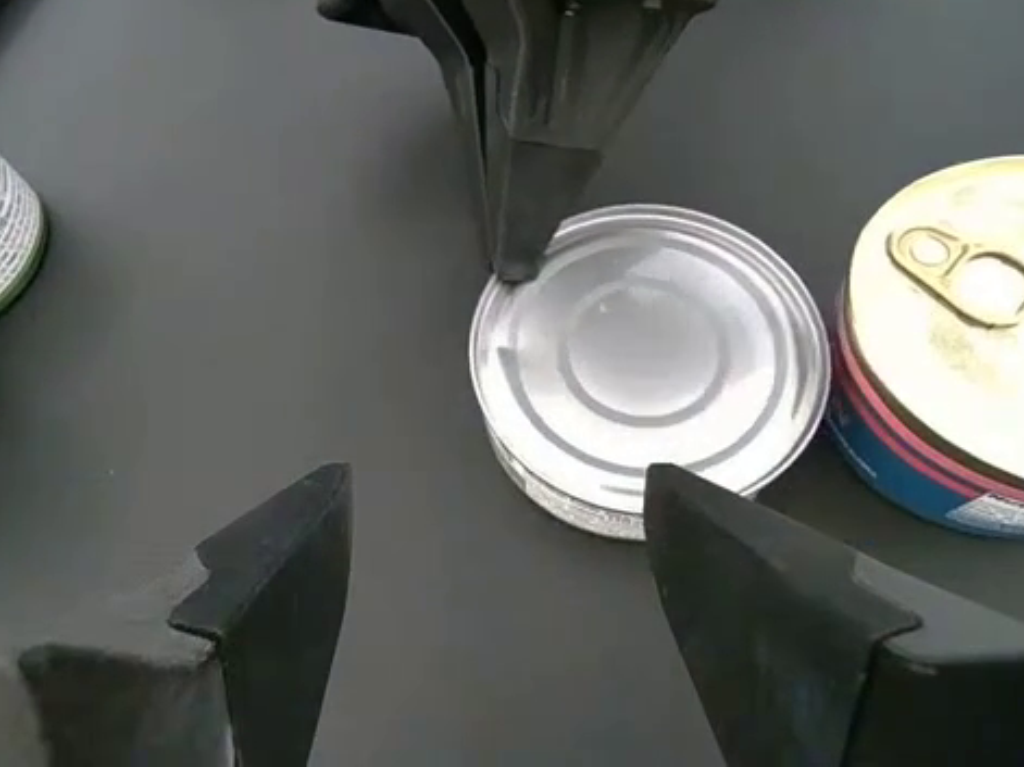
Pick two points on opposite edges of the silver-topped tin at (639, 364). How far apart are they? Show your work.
Actual span ≈ 8.5 cm
Opposite edges: (487, 424), (809, 298)
Apparent span = sqrt((809 - 487)^2 + (424 - 298)^2) = 346 px
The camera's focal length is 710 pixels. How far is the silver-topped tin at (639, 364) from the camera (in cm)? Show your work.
Depth = focal length * actual span / apparent span = 710 * 8.5 / 346 = 17.4 cm
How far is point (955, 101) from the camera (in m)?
0.233
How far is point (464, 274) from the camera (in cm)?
23.7
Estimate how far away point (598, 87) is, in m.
0.168
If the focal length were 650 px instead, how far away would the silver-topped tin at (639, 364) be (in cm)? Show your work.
Depth = focal length * actual span / apparent span = 650 * 8.5 / 346 = 16.0 cm
